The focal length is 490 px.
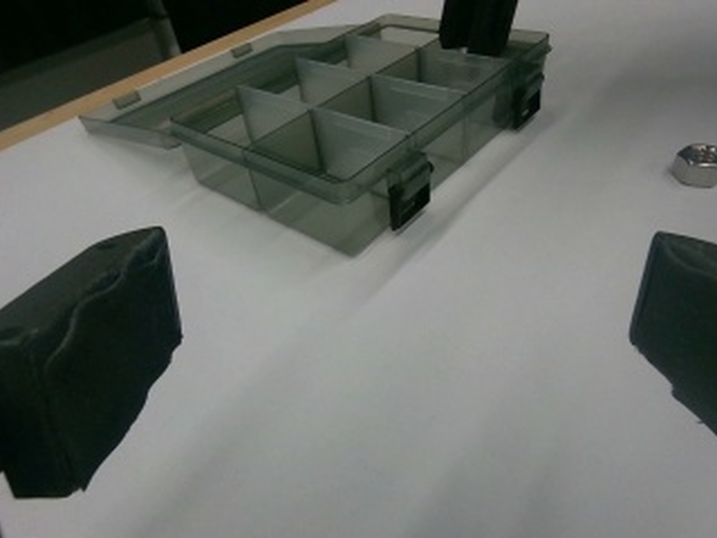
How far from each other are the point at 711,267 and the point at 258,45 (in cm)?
46.6

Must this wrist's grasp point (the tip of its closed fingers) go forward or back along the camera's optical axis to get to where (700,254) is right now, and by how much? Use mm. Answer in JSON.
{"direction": "back", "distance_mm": 32}

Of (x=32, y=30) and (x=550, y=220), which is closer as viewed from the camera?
(x=550, y=220)

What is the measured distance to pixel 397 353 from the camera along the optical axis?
0.179 m

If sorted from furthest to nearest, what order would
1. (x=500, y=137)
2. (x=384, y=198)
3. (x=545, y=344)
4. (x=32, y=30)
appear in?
(x=32, y=30)
(x=500, y=137)
(x=384, y=198)
(x=545, y=344)

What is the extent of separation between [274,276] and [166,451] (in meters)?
0.086

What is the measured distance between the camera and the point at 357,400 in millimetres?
166

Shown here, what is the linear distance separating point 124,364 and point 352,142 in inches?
7.33

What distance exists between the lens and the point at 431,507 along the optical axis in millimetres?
136

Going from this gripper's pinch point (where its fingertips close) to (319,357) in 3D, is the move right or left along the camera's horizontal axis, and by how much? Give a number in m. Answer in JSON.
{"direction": "left", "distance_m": 0.022}

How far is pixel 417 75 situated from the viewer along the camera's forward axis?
1.010 feet

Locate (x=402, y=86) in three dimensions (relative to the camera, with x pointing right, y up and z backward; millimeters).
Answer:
(24, 100, -265)

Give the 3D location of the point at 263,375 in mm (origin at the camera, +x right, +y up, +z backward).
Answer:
(-35, -39, -179)

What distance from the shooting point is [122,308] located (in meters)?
0.074

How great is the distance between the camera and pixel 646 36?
0.399 m

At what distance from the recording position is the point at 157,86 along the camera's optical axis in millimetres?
399

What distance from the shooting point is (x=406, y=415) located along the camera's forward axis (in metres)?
0.159

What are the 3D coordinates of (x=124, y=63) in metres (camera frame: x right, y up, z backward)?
(-0.778, 0.682, -1.625)

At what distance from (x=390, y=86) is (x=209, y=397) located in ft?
0.621

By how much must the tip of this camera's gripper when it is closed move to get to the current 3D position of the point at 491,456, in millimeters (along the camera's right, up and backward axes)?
(33, -61, -38)

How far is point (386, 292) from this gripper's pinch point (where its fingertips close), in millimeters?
98

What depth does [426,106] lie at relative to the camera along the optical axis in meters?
0.260

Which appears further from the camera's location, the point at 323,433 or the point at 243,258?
the point at 243,258

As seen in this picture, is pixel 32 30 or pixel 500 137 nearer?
pixel 500 137

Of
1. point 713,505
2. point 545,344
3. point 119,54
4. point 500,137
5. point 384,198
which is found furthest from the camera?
point 119,54

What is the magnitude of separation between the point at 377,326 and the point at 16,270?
0.620ft

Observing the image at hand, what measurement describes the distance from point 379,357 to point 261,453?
0.172 feet
